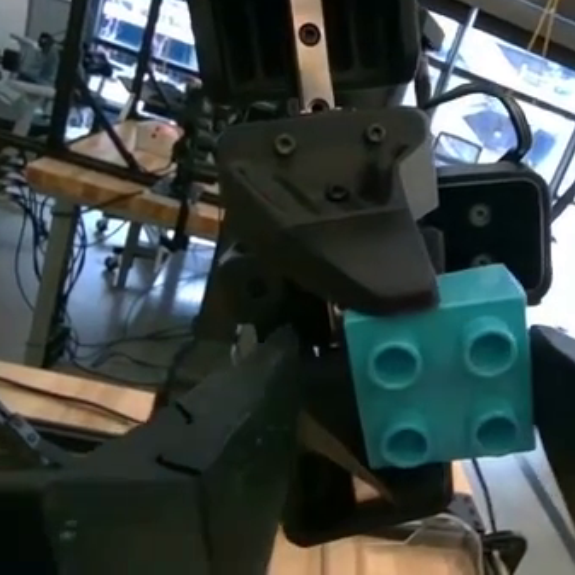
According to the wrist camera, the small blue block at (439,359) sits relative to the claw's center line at 0.3 inches up.
